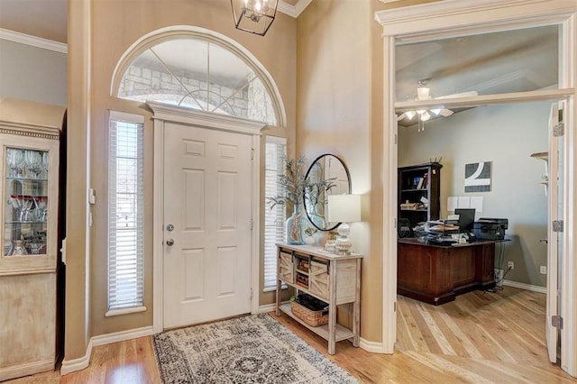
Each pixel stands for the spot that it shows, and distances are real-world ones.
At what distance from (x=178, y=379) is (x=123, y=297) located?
41.5 inches

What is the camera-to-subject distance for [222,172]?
3260mm

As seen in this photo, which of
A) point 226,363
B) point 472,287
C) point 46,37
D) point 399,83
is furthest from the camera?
point 472,287

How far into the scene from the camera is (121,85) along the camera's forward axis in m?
2.86

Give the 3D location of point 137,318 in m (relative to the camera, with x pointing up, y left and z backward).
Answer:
(-1.23, 1.46, -2.81)

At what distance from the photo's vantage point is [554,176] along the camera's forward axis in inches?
96.0

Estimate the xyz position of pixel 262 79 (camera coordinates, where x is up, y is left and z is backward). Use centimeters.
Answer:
(141, 32, -364)

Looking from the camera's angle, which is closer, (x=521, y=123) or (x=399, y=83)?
(x=399, y=83)

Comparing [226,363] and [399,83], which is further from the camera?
[399,83]

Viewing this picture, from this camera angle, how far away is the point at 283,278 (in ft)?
10.8

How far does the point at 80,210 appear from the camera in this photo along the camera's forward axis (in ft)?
7.53

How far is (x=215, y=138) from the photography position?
3.23 metres

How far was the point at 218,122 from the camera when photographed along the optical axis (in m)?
3.21

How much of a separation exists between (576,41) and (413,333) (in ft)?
9.45

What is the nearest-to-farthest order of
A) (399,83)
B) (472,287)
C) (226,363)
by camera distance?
(226,363)
(399,83)
(472,287)

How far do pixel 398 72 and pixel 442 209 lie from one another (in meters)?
3.90

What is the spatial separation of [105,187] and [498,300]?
16.7 ft

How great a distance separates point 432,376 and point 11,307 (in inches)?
128

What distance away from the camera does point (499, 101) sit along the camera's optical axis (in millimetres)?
2410

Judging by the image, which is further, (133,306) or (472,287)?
(472,287)

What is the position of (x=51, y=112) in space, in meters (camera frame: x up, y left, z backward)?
(0.67, 1.99, -2.44)

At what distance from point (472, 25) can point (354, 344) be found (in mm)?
2976

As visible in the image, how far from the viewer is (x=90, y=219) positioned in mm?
2508
